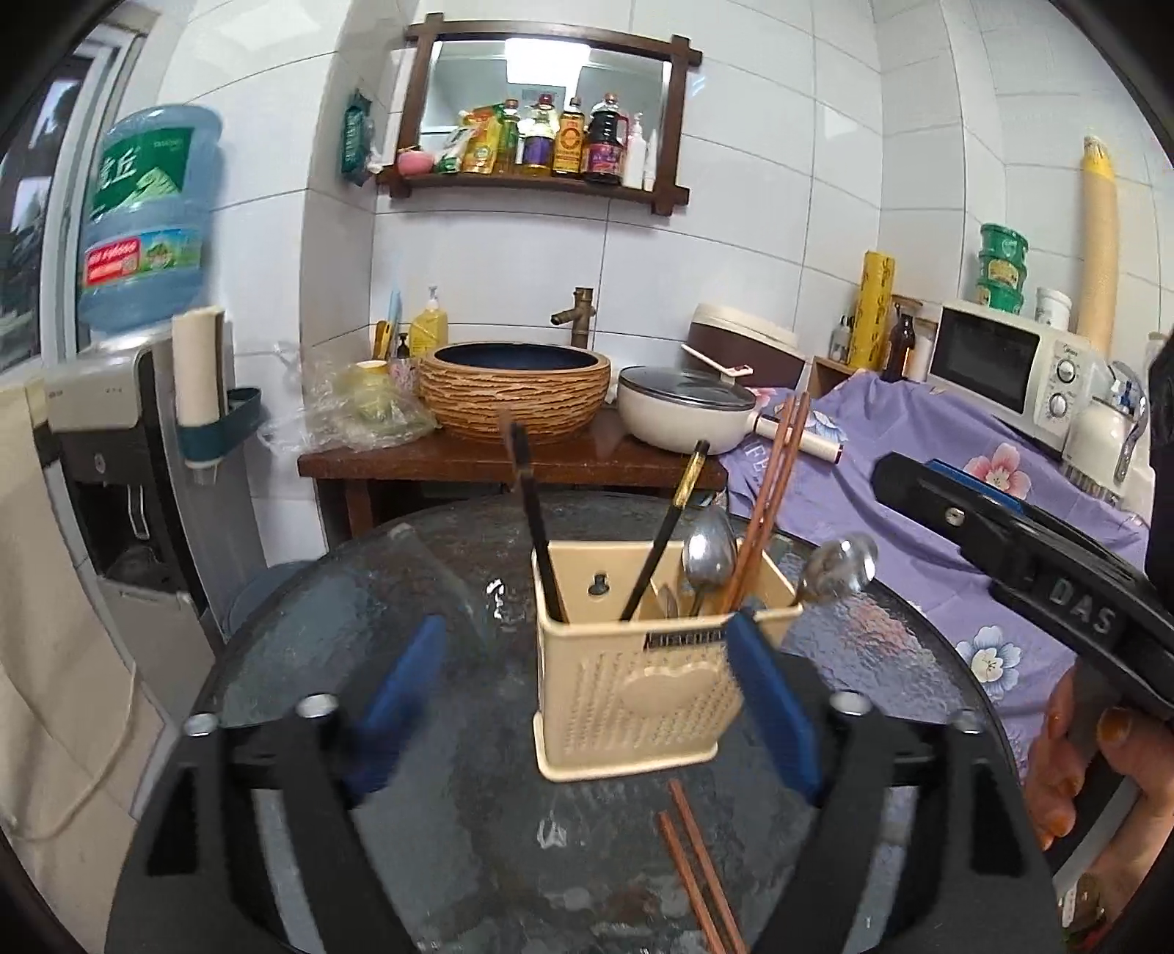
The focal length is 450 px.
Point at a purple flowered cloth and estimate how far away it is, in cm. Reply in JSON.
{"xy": [908, 553], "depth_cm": 67.9}
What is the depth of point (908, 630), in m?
0.42
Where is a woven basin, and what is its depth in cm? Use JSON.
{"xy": [514, 401], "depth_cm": 73.8}
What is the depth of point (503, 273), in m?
1.02
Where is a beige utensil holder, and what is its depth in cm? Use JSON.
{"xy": [632, 672], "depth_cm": 21.6}
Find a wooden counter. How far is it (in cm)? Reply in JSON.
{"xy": [441, 463], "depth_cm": 73.1}
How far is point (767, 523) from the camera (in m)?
0.26
